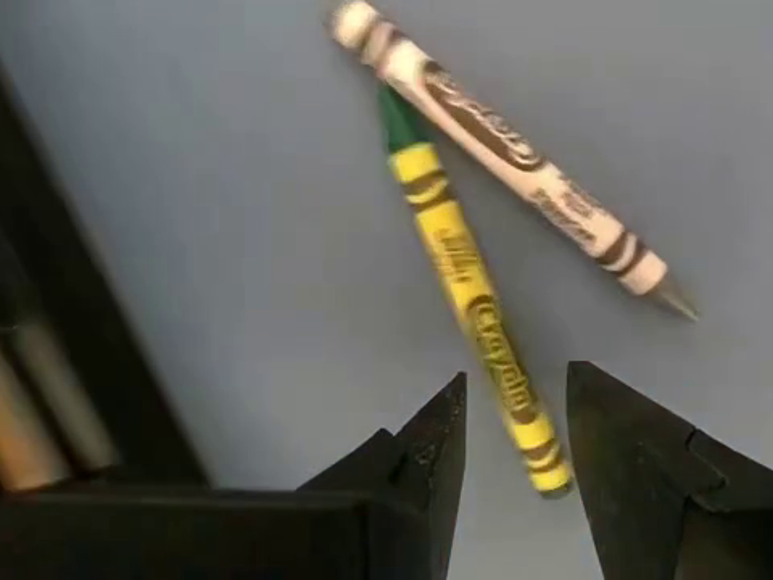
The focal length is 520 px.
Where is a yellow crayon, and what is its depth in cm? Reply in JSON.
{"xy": [416, 168], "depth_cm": 10.2}
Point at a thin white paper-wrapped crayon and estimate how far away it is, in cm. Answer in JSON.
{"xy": [363, 31], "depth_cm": 9.9}
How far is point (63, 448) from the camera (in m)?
0.113
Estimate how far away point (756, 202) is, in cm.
10.4
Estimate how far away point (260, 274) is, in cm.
11.9
